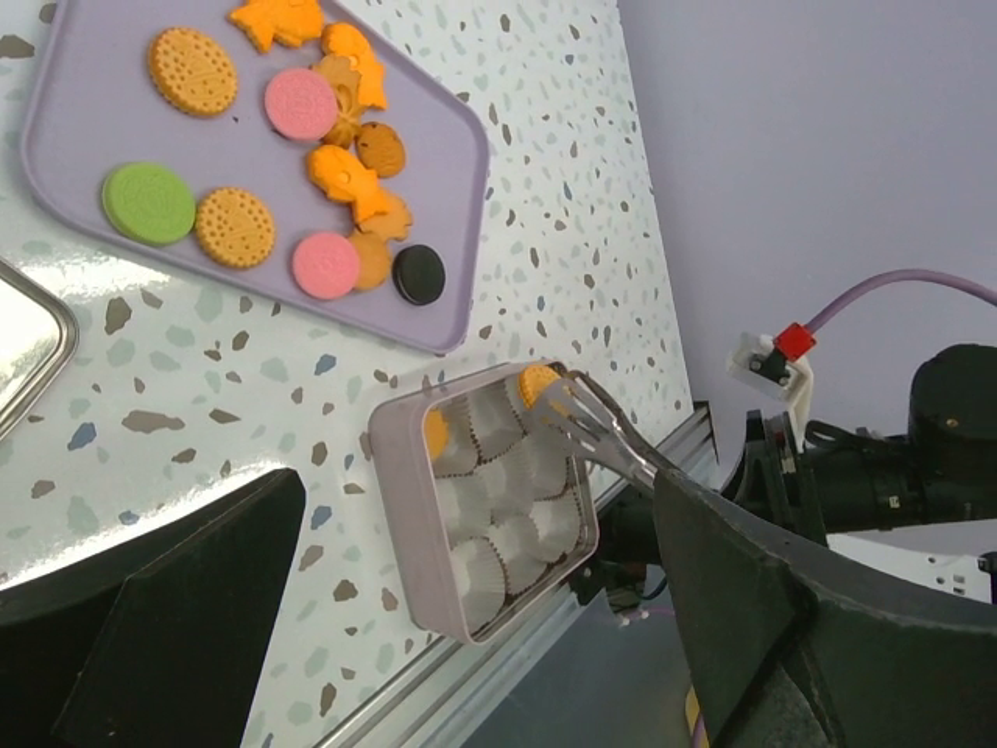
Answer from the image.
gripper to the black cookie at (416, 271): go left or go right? Left, I think.
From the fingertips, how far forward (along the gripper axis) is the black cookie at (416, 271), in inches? About 11.5 inches, forward only.
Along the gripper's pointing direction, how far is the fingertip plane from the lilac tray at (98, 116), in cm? Close to 23.5 centimeters.
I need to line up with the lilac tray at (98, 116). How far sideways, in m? For the lilac tray at (98, 116): 0.206 meters left.
